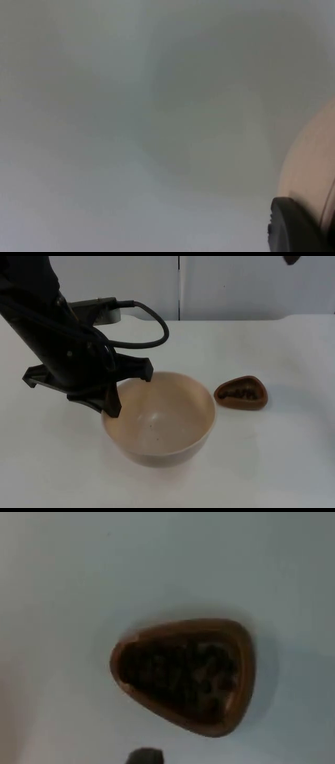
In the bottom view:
(1) How wide is the cup seen at (185, 673), for grasping purposes?
Solution: 0.092m
